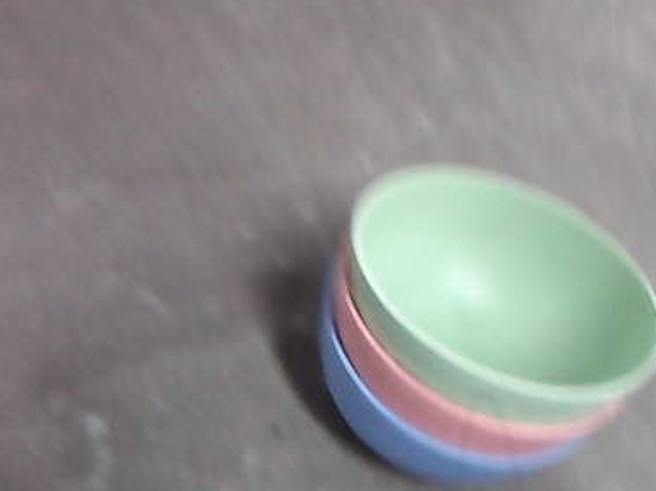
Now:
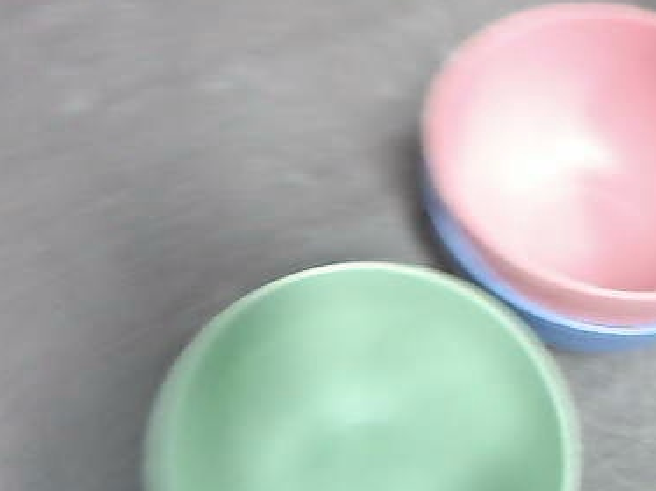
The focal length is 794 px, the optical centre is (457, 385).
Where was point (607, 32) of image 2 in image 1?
[487, 198]
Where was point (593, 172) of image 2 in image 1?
[460, 314]
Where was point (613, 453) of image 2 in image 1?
out of view
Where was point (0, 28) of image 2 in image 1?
out of view
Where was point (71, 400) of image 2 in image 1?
out of view
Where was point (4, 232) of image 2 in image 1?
out of view
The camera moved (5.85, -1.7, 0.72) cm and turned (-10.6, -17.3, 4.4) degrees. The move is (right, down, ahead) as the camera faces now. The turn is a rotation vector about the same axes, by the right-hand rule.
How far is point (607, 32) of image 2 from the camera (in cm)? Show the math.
Same point in image 1: (487, 198)
Lens distortion: small
Corrected for the turn = (487, 198) rotated by (10.6, 17.3, -4.4) degrees = (726, 4)
Shift in x = 726 − 607 = 119 px
Pixels from centre = 726 − 457 = 269 px
Depth = (focal length × move right − pixels from centre × move ahead) ÷ shift = (794 × 5.85 − 269 × 0.72) ÷ 119 = (4644.9 − 193.68) ÷ 119 = 4451.22 ÷ 119 = 37.4 cm
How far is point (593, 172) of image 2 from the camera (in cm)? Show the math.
Same point in image 1: (460, 314)
Lens distortion: small
Corrected for the turn = (460, 314) rotated by (10.6, 17.3, -4.4) degrees = (701, 144)
Shift in x = 701 − 593 = 108 px
Pixels from centre = 701 − 457 = 244 px
Depth = (focal length × move right − pixels from centre × move ahead) ÷ shift = (794 × 5.85 − 244 × 0.72) ÷ 108 = (4644.9 − 175.68) ÷ 108 = 4469.22 ÷ 108 = 41.4 cm
